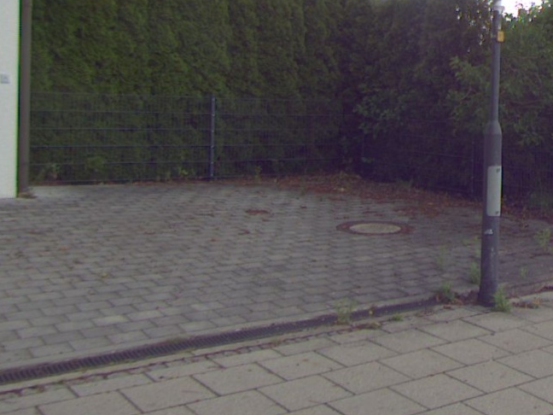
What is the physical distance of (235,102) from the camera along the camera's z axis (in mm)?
11812

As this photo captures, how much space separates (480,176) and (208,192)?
10.3ft

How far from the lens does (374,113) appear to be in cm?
1181

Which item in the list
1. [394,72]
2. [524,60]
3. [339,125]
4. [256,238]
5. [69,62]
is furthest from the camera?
[339,125]

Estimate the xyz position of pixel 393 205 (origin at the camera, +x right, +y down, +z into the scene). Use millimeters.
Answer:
(1293, -10, 9406)

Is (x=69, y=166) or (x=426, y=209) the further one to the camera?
(x=69, y=166)

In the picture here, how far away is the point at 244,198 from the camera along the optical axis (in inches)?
385

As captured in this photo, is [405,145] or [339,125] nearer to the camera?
[405,145]

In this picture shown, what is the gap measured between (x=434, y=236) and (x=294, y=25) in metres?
5.41

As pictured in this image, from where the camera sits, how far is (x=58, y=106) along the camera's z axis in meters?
10.7

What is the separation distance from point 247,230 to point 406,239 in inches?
57.1

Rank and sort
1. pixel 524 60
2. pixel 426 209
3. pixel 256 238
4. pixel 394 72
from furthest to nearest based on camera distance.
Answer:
pixel 394 72, pixel 426 209, pixel 524 60, pixel 256 238

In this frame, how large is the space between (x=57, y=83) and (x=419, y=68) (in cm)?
438

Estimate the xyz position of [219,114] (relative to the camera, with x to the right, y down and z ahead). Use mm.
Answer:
(-727, -1194, 11746)

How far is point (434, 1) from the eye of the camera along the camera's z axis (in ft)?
35.8

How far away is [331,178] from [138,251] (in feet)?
17.1

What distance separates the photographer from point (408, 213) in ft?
29.1

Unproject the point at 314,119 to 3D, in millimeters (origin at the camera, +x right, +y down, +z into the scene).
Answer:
(546, -1205, 12361)

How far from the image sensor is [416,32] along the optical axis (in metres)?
11.3

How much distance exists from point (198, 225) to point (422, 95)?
4159mm

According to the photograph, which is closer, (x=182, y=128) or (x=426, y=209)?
(x=426, y=209)

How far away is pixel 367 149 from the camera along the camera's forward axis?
39.8ft

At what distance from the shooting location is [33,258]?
6.86m
